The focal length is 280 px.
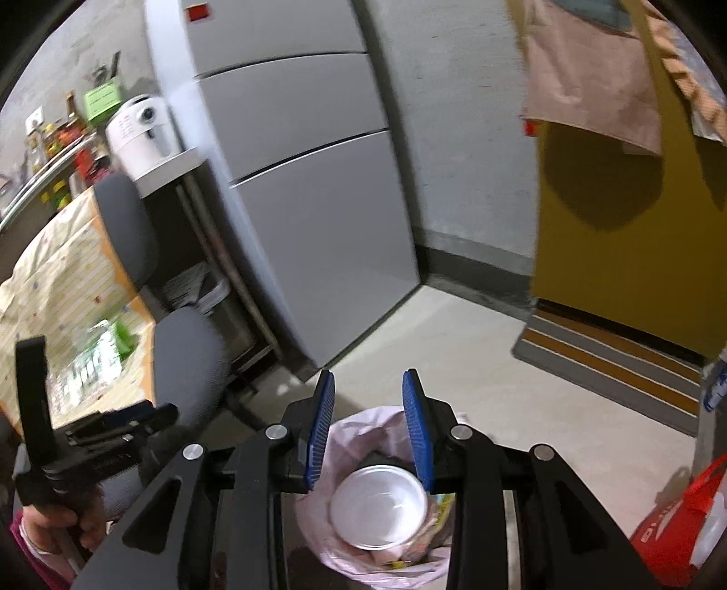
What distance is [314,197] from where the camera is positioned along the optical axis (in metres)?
0.641

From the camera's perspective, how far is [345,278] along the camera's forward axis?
31.55 inches

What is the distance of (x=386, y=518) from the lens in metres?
0.310

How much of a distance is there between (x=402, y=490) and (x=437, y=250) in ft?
2.785

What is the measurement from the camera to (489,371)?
0.719 m

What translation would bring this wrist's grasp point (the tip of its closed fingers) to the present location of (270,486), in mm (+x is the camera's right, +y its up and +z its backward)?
(-25, -7, 73)

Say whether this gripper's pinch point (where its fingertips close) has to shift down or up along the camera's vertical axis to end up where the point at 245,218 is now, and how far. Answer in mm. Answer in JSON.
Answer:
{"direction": "up", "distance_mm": 240}

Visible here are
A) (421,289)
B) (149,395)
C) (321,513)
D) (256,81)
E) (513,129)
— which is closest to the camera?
(149,395)

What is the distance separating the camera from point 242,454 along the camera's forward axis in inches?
2.57

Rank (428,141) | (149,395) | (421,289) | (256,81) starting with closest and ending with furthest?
(149,395), (256,81), (428,141), (421,289)

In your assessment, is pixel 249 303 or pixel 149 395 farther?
pixel 249 303

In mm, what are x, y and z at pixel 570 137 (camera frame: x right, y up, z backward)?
(447, 379, -401)

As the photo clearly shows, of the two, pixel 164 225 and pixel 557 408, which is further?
pixel 164 225

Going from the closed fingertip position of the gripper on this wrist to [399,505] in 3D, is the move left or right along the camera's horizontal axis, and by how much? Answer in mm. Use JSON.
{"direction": "right", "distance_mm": 45}

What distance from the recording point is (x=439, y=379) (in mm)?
744

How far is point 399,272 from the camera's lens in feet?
3.155

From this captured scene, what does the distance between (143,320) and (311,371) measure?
0.553 meters

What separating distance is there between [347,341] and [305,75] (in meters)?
0.783

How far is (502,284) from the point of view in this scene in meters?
0.877

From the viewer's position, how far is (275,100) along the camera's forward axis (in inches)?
18.62

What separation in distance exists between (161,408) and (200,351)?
0.143m

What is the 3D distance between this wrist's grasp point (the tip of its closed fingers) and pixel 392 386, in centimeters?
66.8

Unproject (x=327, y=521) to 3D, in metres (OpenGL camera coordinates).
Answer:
(-0.054, -0.296, -0.307)

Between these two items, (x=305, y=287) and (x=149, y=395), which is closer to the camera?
(x=149, y=395)

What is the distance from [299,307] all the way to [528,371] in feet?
2.148

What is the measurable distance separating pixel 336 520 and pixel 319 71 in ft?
2.995

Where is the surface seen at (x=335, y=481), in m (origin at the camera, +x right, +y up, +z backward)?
(-0.046, -0.256, -0.360)
